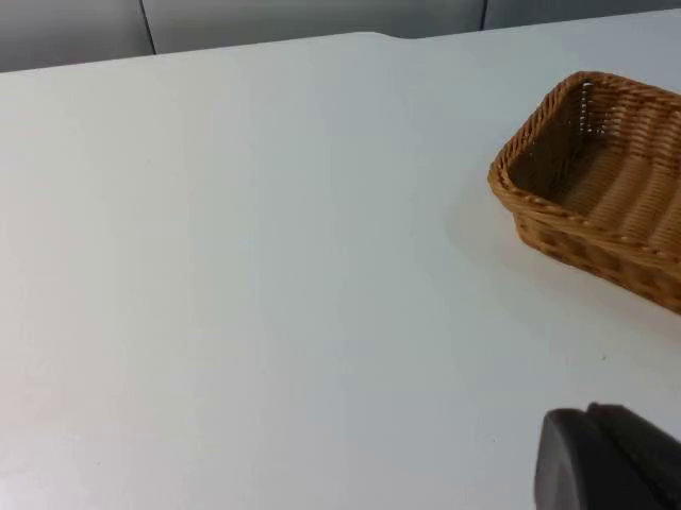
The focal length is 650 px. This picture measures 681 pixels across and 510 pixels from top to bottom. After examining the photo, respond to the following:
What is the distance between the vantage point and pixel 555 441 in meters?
0.11

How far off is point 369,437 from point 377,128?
0.33 meters

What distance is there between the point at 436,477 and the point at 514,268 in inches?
7.39

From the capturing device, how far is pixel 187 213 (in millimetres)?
574

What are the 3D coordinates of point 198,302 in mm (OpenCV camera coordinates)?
(-113, 28, 506)

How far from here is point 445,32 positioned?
0.82 metres

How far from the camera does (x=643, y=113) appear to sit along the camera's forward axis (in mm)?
575

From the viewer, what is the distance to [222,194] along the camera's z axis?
1.930 ft

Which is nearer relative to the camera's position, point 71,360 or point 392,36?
point 71,360

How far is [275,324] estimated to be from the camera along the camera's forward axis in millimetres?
489

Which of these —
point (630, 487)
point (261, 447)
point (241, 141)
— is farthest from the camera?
point (241, 141)

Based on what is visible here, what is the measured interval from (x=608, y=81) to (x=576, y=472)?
55.7 centimetres

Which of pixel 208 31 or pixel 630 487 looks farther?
pixel 208 31

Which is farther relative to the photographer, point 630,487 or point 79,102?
point 79,102

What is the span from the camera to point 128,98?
69.3 cm

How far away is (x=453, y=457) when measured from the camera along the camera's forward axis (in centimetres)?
41.6

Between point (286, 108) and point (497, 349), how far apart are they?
34.5 cm

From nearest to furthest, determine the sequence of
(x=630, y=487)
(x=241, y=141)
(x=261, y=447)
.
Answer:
(x=630, y=487), (x=261, y=447), (x=241, y=141)

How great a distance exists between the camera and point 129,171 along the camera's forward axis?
0.61m

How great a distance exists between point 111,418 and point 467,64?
0.51m

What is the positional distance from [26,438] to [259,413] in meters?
0.15

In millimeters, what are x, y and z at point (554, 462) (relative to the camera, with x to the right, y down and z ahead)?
(36, 33, 112)

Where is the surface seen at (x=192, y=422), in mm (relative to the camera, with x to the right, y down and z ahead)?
(-102, 104, 439)
